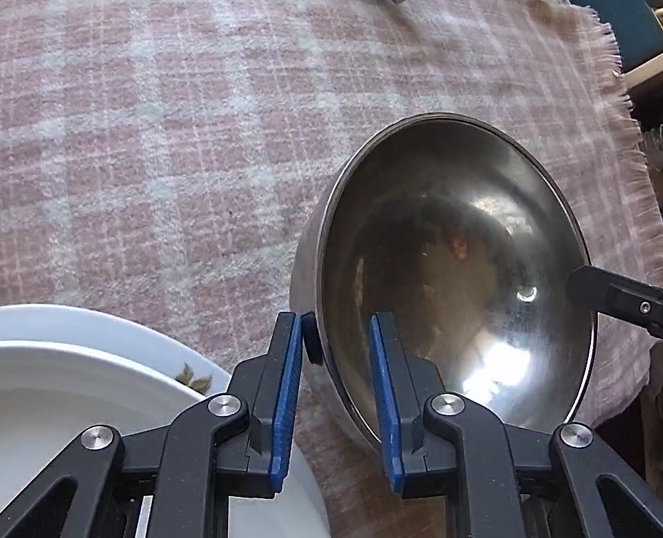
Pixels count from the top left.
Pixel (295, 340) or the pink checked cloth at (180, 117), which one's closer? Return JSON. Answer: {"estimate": "pixel (295, 340)"}
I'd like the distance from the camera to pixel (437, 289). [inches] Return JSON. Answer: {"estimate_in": 7.1}
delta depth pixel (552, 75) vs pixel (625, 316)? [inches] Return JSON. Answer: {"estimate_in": 7.8}
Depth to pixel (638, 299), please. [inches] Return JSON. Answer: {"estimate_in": 5.8}
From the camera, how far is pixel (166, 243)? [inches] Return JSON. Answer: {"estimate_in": 6.8}
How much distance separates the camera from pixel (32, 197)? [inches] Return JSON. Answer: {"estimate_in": 5.8}
